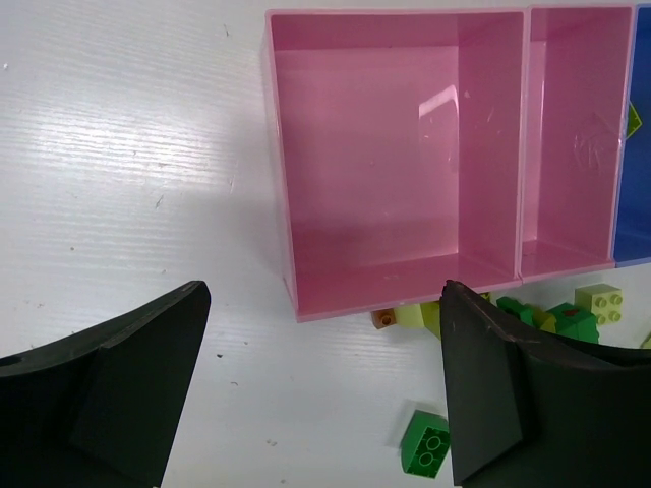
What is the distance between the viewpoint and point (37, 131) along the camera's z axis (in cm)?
24.7

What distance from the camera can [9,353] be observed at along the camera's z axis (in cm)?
27.1

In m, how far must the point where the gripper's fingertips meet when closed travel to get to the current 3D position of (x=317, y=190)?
0.152

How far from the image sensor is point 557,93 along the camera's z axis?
0.298 metres

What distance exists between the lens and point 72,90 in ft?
0.808

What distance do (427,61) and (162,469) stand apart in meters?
0.290

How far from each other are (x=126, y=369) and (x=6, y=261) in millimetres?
231

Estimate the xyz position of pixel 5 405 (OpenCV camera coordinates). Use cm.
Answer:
(-4.9, 2.4, 6.1)

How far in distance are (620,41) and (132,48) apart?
30.5 centimetres

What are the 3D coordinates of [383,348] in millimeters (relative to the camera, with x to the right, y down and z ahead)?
(49, 84, 332)

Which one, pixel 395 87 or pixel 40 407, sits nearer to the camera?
pixel 40 407

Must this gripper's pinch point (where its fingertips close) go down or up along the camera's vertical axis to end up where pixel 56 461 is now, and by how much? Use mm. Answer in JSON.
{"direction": "down", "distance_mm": 24}

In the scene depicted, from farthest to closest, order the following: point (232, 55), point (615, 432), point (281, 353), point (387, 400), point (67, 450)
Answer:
1. point (387, 400)
2. point (281, 353)
3. point (232, 55)
4. point (67, 450)
5. point (615, 432)

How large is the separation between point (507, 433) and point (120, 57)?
283 millimetres

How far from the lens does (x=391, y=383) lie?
13.44 inches

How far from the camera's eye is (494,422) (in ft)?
0.293

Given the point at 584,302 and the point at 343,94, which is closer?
the point at 343,94

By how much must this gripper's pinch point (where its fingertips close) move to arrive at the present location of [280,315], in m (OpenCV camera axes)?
(-0.029, 0.035, 0.157)

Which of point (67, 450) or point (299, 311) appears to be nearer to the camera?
point (67, 450)

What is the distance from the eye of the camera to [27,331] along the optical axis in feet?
0.886

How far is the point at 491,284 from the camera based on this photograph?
25.5cm

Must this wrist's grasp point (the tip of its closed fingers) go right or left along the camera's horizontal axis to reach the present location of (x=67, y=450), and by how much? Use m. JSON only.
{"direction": "left", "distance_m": 0.043}

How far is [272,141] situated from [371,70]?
0.283ft

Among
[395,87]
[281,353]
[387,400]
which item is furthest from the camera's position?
[387,400]

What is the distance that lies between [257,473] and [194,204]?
0.228 m

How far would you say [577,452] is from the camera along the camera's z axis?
0.060m

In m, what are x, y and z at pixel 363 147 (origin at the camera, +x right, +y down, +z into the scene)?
(0.028, -0.073, 0.291)
